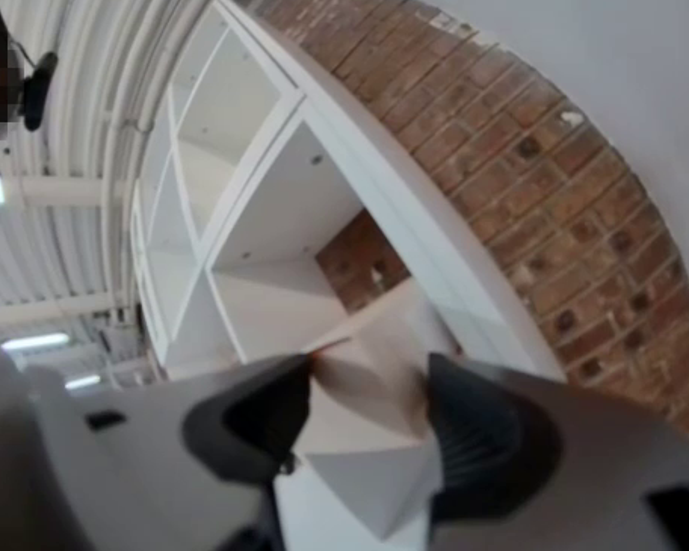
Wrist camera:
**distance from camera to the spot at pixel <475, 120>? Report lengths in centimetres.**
Looks like 32.4 cm.

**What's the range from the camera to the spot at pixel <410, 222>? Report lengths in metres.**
The camera is 0.127 m from the spot at pixel <410, 222>.

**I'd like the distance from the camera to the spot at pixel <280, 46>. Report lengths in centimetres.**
Looks like 17.4 cm.

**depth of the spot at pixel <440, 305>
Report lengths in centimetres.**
Depth: 12.4 cm.

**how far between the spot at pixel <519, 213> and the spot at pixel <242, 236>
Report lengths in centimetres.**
I get 43.9 cm.

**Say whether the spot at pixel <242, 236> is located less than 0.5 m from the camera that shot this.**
yes

